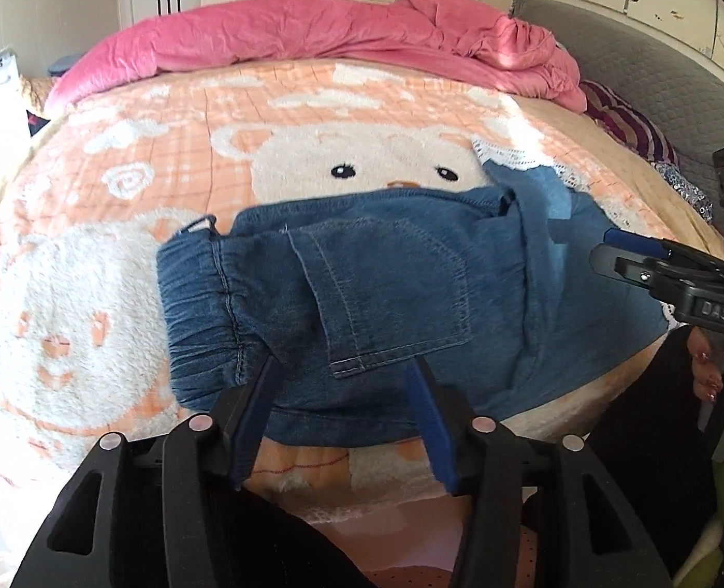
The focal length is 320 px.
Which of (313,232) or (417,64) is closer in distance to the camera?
(313,232)

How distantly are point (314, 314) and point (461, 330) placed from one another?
0.302ft

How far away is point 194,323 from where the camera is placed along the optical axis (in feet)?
0.43

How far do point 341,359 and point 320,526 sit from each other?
0.11 m

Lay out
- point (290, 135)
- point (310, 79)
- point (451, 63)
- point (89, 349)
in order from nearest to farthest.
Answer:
point (89, 349) → point (290, 135) → point (310, 79) → point (451, 63)

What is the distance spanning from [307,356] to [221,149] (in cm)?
28.3

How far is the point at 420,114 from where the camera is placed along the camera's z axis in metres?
0.43

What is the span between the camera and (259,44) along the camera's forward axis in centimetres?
60.3

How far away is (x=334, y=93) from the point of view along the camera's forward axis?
453mm

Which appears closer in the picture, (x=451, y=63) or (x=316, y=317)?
(x=316, y=317)

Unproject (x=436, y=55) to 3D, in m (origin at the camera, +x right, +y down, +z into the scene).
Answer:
(0.222, -0.660, 0.687)

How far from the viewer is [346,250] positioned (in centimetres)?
18.8

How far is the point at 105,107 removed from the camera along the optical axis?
39.3 centimetres

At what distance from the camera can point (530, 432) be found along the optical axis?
0.19 m

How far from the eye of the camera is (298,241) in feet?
0.58

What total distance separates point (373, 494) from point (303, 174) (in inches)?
10.86

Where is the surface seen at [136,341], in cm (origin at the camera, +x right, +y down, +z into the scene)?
(-14.0, 3.1, 16.1)

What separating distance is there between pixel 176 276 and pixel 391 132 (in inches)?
13.44

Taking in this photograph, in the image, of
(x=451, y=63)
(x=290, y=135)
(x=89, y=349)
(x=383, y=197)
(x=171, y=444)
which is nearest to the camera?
(x=171, y=444)

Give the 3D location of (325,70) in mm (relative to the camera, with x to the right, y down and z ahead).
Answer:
(-65, -436, 507)

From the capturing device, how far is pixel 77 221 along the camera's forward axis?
212mm

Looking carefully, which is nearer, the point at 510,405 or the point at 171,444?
the point at 171,444

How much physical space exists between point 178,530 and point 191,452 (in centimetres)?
2.3
